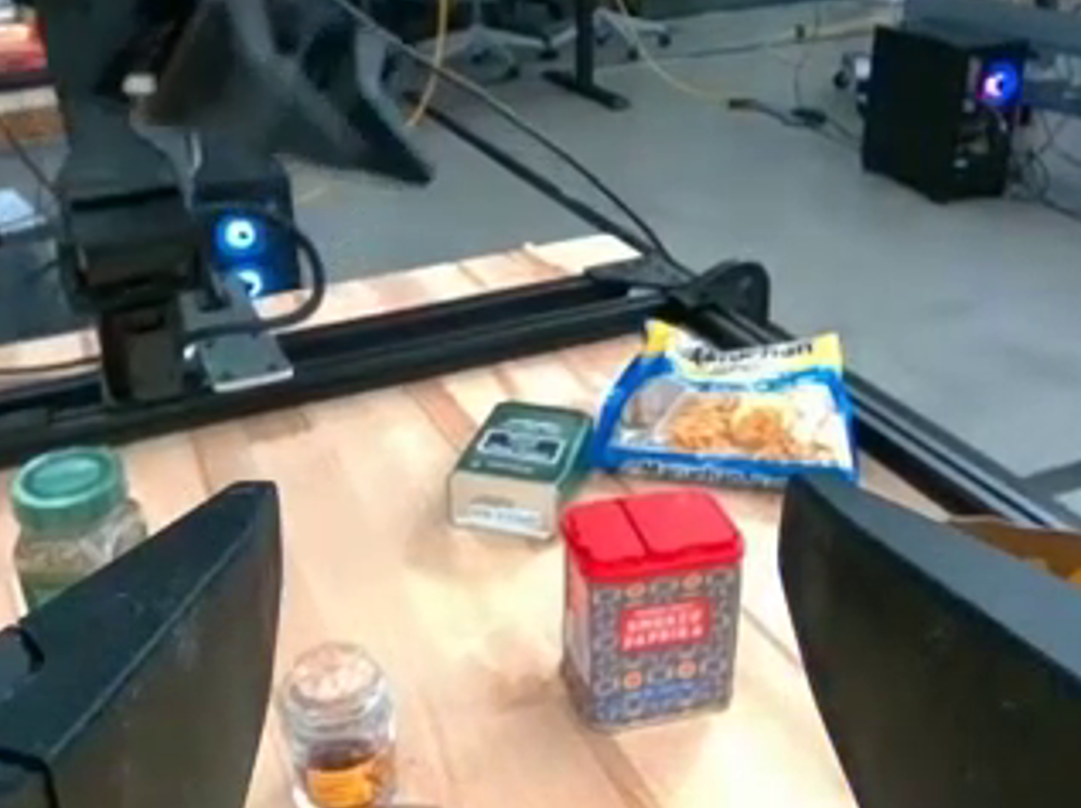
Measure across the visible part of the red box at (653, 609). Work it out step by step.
True size ≈ 9.4 cm
Endpoints: (650, 492), (656, 724)
Size in the image = sqrt((656 - 650)^2 + (724 - 492)^2) = 232 px
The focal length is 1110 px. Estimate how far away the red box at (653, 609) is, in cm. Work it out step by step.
Depth = focal length * true size / size in the image = 1110 * 9.4 / 232 = 45.0 cm
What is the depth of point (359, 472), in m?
0.635
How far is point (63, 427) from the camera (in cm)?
66.1
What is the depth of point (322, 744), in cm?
39.5
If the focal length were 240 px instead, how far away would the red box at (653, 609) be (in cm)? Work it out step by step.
Depth = focal length * true size / size in the image = 240 * 9.4 / 232 = 9.7 cm
